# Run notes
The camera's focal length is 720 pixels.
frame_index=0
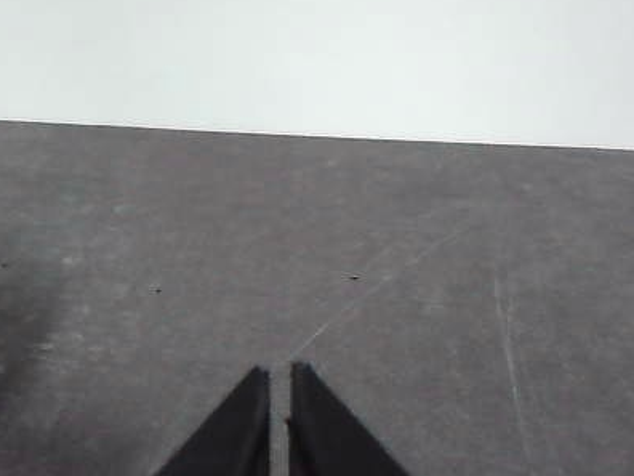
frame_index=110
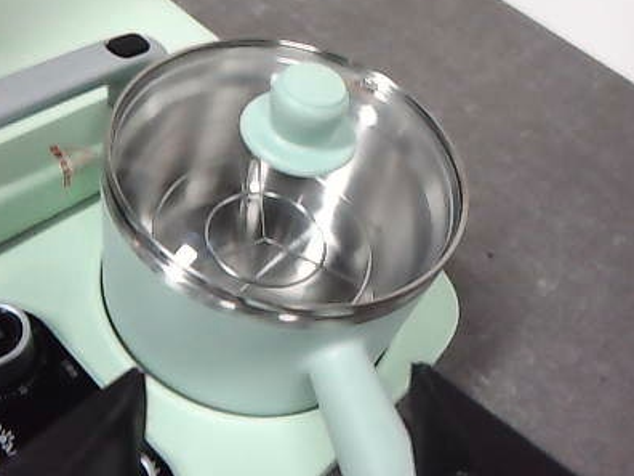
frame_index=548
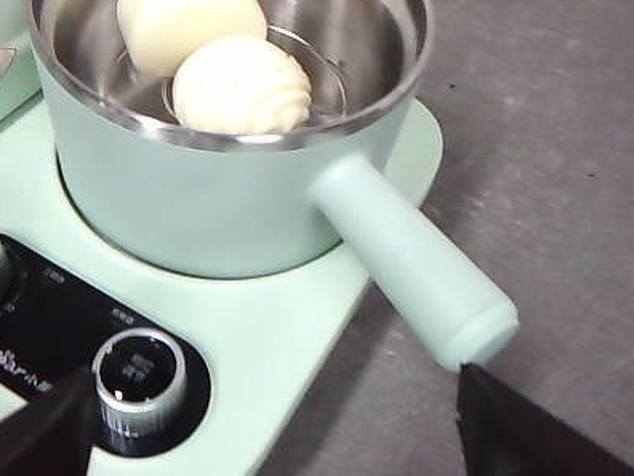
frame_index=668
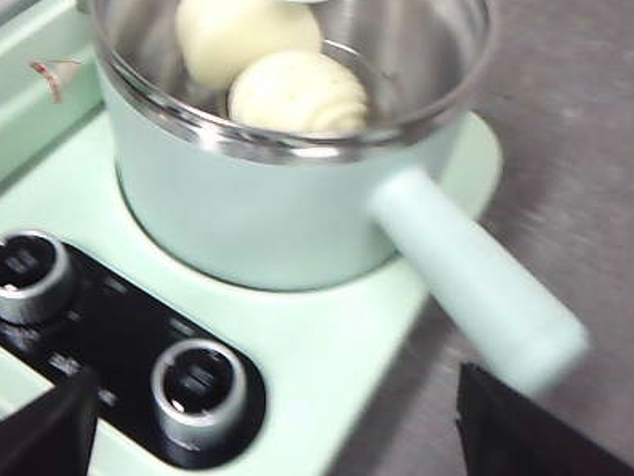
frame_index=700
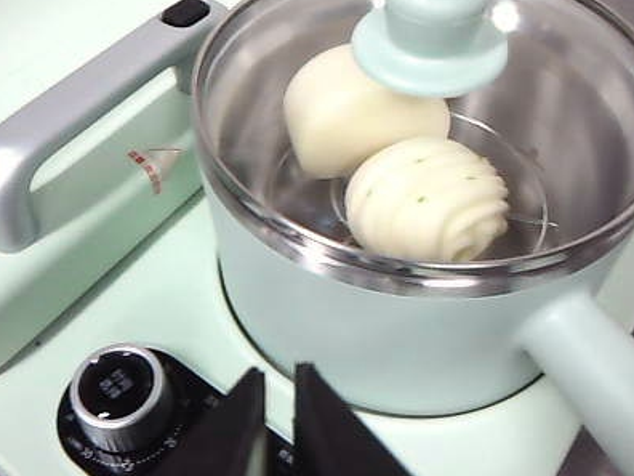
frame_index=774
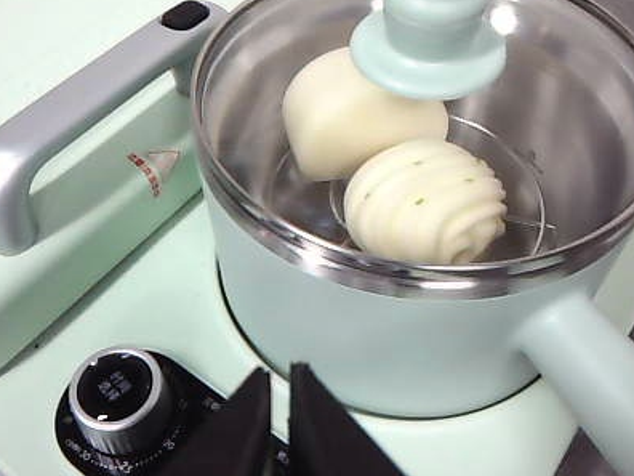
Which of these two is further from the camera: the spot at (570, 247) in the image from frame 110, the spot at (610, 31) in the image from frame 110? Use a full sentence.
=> In terms of distance to the camera, between the spot at (570, 247) in the image from frame 110 and the spot at (610, 31) in the image from frame 110 the larger belongs to the spot at (610, 31) in the image from frame 110.
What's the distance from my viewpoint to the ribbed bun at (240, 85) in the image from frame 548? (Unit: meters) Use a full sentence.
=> Measured from the camera, the ribbed bun at (240, 85) in the image from frame 548 is 0.279 meters away.
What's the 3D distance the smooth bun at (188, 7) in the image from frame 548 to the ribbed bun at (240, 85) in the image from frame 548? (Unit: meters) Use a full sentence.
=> The smooth bun at (188, 7) in the image from frame 548 and the ribbed bun at (240, 85) in the image from frame 548 are 0.048 meters apart.
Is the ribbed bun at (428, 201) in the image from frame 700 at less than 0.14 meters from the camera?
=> no
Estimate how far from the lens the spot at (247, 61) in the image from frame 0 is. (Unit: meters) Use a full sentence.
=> The distance between the lens and the spot at (247, 61) in the image from frame 0 is 0.696 meters.
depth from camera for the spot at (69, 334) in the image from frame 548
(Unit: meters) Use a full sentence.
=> From where the picture was taken, the spot at (69, 334) in the image from frame 548 is about 0.274 meters away.
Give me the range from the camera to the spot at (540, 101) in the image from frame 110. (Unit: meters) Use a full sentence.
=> The distance from the camera to the spot at (540, 101) in the image from frame 110 comes out to 0.626 meters.
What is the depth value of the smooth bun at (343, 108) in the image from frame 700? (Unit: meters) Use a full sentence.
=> Looking through the camera, the smooth bun at (343, 108) in the image from frame 700 is about 0.272 meters away.
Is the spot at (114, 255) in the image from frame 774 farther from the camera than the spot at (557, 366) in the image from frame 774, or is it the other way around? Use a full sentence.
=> Depth comparison of the spot at (114, 255) in the image from frame 774 and the spot at (557, 366) in the image from frame 774: the farther is the spot at (114, 255) in the image from frame 774.
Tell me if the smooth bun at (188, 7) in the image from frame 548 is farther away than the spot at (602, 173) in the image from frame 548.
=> no
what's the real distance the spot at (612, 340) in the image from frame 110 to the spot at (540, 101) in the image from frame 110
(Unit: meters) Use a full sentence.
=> In the real scene, the spot at (612, 340) in the image from frame 110 and the spot at (540, 101) in the image from frame 110 are separated by 0.233 meters, point to point.
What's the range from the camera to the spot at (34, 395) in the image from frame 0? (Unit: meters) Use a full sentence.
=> The depth of the spot at (34, 395) in the image from frame 0 is 0.347 meters.
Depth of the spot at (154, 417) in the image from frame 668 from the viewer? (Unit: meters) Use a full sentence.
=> The range from the camera to the spot at (154, 417) in the image from frame 668 is 0.262 meters.
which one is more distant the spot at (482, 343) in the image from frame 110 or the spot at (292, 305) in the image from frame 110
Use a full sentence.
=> Looking at the spot at (482, 343) in the image from frame 110 and the spot at (292, 305) in the image from frame 110, the one further back is the spot at (482, 343) in the image from frame 110.
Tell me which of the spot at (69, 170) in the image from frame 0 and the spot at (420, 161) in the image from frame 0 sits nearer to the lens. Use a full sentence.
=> Looking at the spot at (69, 170) in the image from frame 0 and the spot at (420, 161) in the image from frame 0, what sits nearer the lens is the spot at (69, 170) in the image from frame 0.
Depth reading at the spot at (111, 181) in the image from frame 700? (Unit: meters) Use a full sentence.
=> From where the picture was taken, the spot at (111, 181) in the image from frame 700 is about 0.290 meters away.
